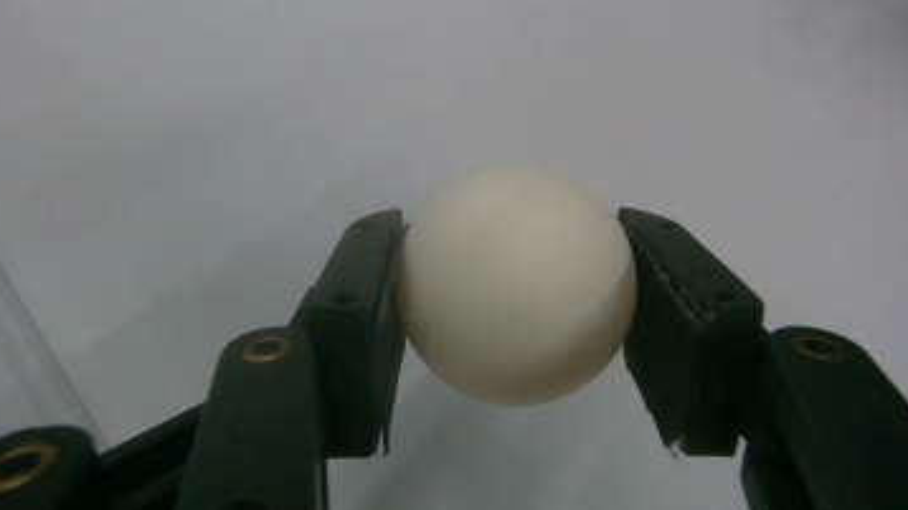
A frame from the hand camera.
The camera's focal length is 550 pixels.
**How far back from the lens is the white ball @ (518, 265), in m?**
0.071 m

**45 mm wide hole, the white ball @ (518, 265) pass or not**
yes

